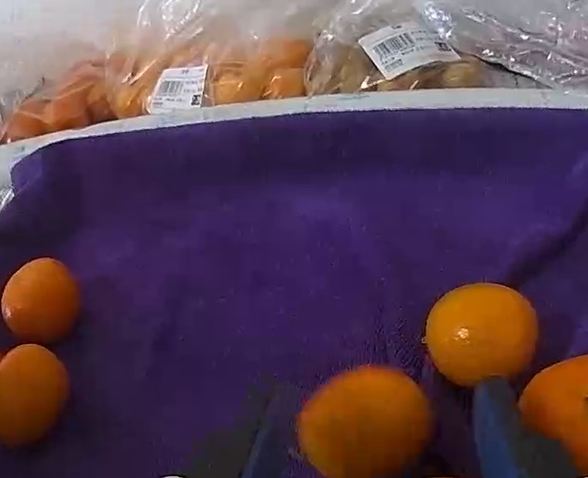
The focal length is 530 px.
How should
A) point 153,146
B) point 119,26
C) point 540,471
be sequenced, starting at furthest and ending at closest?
point 119,26, point 153,146, point 540,471

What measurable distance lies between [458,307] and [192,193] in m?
0.169

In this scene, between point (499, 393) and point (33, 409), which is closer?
point (499, 393)

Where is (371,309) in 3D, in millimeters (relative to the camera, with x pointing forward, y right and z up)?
(191, 28, -26)

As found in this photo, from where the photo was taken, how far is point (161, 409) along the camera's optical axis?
7.25 inches

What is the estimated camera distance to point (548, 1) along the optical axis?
0.240 m

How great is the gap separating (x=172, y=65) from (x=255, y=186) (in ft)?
0.547

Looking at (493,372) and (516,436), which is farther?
(493,372)

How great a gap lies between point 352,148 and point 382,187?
0.083ft

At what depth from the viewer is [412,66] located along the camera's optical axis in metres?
0.286

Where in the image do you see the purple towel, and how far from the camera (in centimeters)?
[335,219], 23.3 centimeters

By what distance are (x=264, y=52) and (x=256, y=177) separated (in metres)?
0.118

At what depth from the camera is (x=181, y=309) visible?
22.0cm

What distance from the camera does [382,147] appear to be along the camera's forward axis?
242 millimetres

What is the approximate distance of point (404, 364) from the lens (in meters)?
0.167

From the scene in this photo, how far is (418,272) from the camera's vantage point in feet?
0.639

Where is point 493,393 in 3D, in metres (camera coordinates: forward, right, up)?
(0.101, 0.041, -0.032)

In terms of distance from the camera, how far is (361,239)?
0.218m

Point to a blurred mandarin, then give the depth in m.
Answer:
(365,424), 0.121 m
